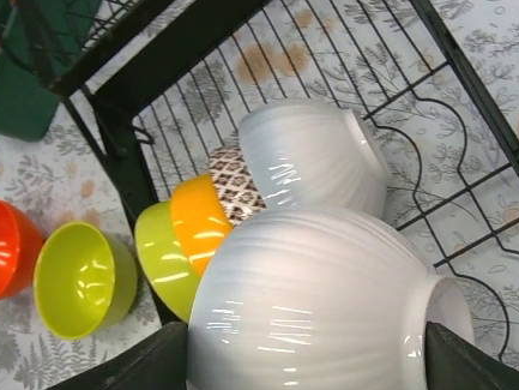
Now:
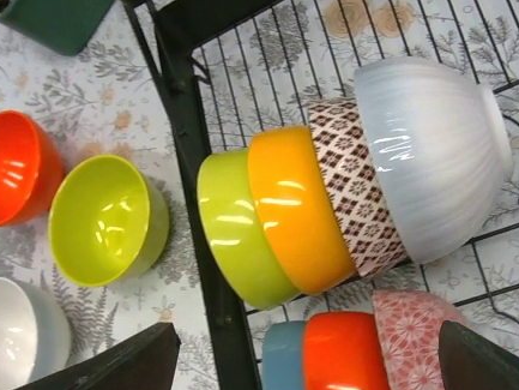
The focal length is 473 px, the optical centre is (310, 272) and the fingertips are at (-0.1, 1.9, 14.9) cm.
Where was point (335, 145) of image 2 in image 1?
[231, 184]
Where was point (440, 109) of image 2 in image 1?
[309, 139]
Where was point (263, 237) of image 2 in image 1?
[191, 268]
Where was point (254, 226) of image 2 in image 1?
[186, 260]
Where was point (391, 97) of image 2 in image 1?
[270, 135]
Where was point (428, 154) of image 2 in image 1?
[305, 175]
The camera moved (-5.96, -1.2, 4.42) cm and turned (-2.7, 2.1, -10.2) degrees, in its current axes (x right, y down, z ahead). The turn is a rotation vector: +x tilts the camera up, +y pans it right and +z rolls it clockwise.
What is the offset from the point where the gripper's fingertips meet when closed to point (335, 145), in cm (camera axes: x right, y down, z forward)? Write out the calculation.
In image 1: (231, 184)
Lens distortion: small
Corrected for the turn = (231, 184) rotated by (2.7, -2.1, 10.2) degrees = (231, 146)
Parallax in x = 231 - 335 = -104 px
Pixels from centre = 231 - 310 = -79 px
Depth = (focal length × move right - pixels from centre × move ahead) / parallax = (473 × (-5.96) - (-79) × 4.42) / (-104) = (-2819.08 - (-349.18)) / (-104) = -2469.9 / (-104) = 23.7 cm
Right of the camera = (x - centre x) × depth / focal length = (335 - 310) × 23.7 / 473 = 1.3 cm
Down from the camera = (y - centre y) × depth / focal length = (145 - 272) × 23.7 / 473 = -6.4 cm
From the fingertips = (right, down, depth) - fingertips = (1.3, -6.4, 23.7) - (-0.1, 1.9, 14.9) = (1.4, -8.3, 8.8) cm
Between the fingers? no
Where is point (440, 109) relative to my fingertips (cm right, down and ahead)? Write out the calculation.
In image 1: (309, 139)
Lens distortion: small
Corrected for the turn = (309, 139) rotated by (2.7, -2.1, 10.2) degrees = (318, 115)
Parallax in x = 318 - 440 = -122 px
Pixels from centre = 318 - 310 = 8 px
Depth = (focal length × move right - pixels from centre × move ahead) / parallax = (473 × (-5.96) - 8 × 4.42) / (-122) = (-2819.08 - 35.36) / (-122) = -2854.44 / (-122) = 23.4 cm
Right of the camera = (x - centre x) × depth / focal length = (440 - 310) × 23.4 / 473 = 6.4 cm
Down from the camera = (y - centre y) × depth / focal length = (109 - 272) × 23.4 / 473 = -8.1 cm
From the fingertips = (right, down, depth) - fingertips = (6.4, -8.1, 23.4) - (-0.1, 1.9, 14.9) = (6.5, -10.0, 8.5) cm
Between the fingers? no
